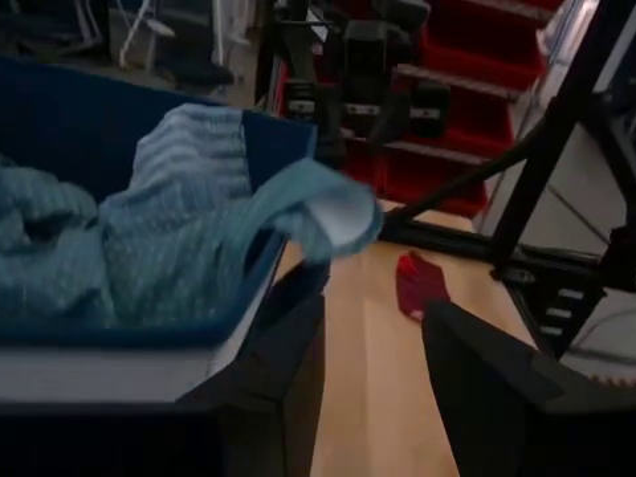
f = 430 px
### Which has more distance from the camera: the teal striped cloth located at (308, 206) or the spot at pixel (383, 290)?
spot at pixel (383, 290)

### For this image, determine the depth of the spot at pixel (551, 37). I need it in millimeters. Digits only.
1978

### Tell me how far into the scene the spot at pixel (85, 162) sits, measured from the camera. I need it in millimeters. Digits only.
382

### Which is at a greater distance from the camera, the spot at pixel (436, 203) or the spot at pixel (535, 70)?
spot at pixel (535, 70)

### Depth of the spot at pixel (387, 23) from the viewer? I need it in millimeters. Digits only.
470

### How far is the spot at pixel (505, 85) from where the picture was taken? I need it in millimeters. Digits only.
1893

